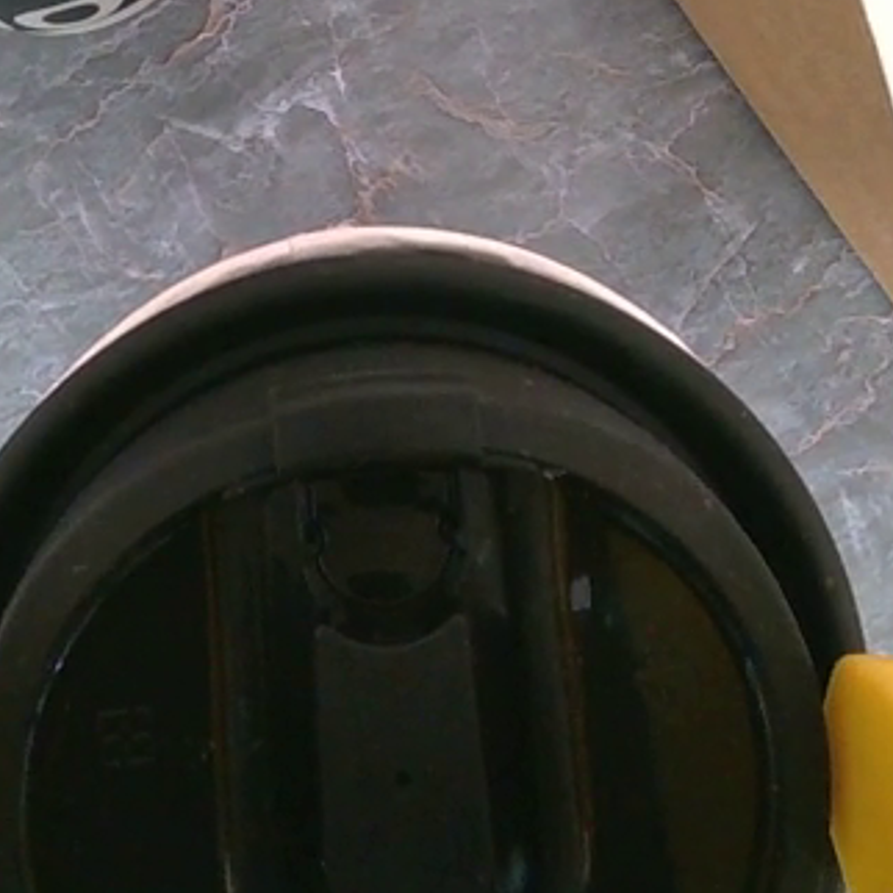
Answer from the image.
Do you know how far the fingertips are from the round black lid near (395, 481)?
21 millimeters

